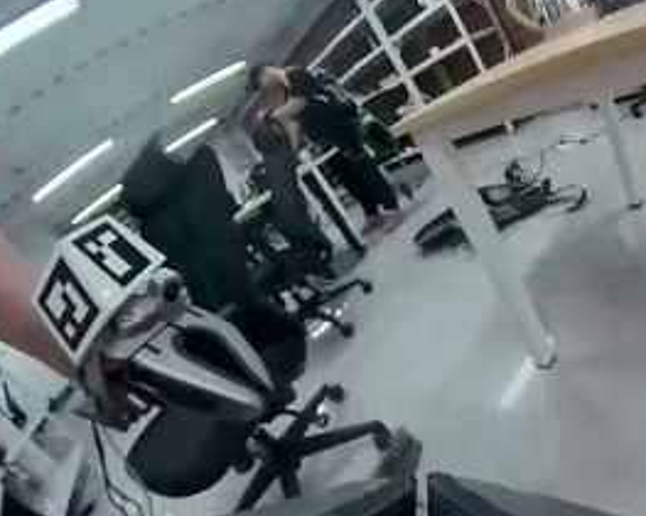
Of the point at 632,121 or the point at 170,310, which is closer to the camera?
the point at 170,310

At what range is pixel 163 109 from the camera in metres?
5.615

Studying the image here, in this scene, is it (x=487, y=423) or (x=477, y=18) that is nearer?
(x=487, y=423)

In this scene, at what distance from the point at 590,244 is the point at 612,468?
89.9 cm

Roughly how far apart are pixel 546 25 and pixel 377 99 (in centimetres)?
381.8

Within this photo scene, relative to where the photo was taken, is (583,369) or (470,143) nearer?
(583,369)

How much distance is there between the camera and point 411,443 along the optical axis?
907mm

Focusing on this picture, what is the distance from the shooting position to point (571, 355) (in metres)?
0.821

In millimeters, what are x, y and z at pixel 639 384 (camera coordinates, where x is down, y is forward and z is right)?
(280, 612, 708)

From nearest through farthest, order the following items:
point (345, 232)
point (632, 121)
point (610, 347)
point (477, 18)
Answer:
point (610, 347), point (632, 121), point (345, 232), point (477, 18)

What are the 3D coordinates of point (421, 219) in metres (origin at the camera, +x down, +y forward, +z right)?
(-0.276, 2.541, 0.677)

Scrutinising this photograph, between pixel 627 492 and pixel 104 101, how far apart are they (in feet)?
18.314

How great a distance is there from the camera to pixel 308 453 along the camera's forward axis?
3.326ft

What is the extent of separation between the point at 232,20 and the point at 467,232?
16.115 ft

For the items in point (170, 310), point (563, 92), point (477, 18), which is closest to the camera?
point (170, 310)

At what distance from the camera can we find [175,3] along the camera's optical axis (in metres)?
3.419

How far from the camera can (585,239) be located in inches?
46.60

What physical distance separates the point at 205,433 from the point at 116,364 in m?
0.585

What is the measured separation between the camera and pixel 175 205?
1.077 meters

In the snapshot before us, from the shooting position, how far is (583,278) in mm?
1023

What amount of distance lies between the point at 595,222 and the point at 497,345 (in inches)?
28.37

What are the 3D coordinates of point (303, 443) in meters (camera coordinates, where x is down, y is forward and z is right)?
(0.541, 1.030, -0.076)

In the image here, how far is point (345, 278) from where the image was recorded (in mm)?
2433
